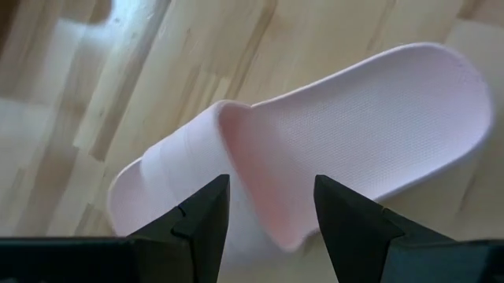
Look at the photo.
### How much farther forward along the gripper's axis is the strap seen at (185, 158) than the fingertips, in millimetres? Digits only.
36

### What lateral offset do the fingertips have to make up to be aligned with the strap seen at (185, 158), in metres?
0.049 left

